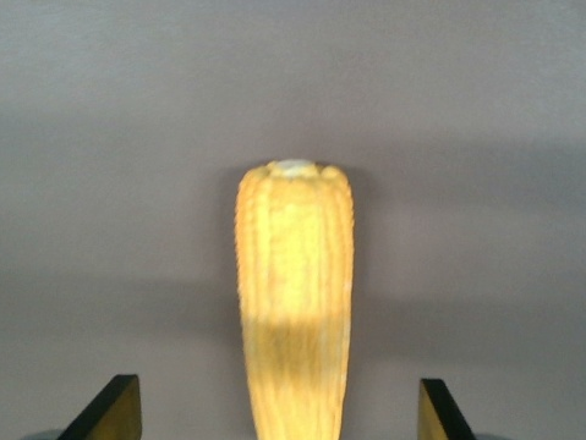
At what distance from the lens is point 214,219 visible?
0.233 m

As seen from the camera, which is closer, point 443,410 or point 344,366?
point 443,410

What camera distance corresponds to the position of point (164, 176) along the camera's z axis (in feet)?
0.751

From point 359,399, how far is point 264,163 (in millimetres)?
137

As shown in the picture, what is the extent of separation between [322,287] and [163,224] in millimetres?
90

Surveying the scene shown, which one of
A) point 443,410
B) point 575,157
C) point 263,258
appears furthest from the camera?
point 575,157

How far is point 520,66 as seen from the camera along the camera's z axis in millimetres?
205

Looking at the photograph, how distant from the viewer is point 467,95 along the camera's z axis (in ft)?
0.688

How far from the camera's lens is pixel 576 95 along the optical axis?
0.206 m

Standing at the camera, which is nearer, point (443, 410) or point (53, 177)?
point (443, 410)

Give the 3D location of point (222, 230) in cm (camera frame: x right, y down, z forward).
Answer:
(-3.5, 0.5, 23.5)

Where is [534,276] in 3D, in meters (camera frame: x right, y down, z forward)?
(0.121, 0.029, 0.231)

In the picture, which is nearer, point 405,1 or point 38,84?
point 405,1

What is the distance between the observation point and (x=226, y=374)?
257 mm

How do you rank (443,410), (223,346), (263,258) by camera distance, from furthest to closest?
1. (223,346)
2. (263,258)
3. (443,410)

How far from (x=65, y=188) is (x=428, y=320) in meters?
0.192

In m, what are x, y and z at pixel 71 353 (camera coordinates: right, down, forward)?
(-0.119, 0.072, 0.260)

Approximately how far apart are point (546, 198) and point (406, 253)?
2.80 inches

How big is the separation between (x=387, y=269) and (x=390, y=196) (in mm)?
37

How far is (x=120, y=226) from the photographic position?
0.779 feet

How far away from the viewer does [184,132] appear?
0.223 meters

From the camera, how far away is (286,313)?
0.198 m

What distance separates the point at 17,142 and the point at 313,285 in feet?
0.515
